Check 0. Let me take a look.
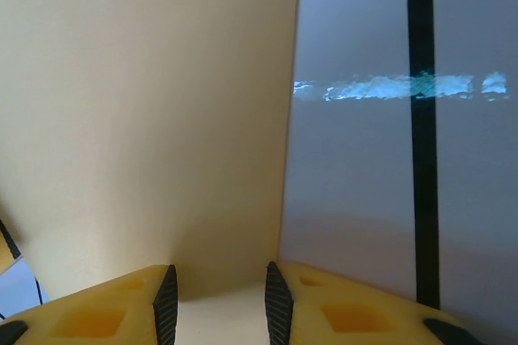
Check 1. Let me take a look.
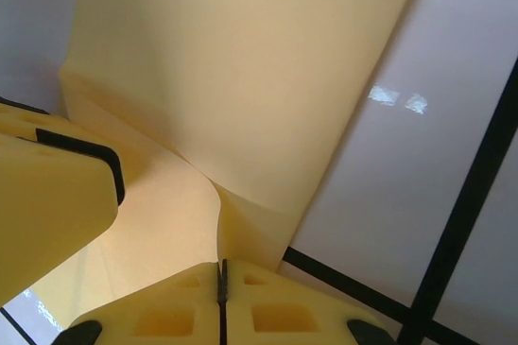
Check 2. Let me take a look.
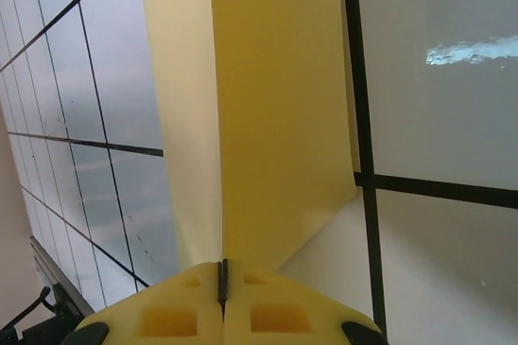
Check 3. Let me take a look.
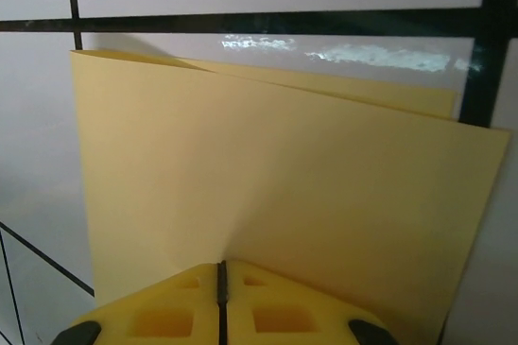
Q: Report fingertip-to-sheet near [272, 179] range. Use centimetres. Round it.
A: 3
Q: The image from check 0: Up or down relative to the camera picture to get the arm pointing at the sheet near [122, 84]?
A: up
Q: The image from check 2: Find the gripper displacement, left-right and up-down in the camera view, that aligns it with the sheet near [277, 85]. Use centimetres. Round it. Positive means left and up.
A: (-1, 5)
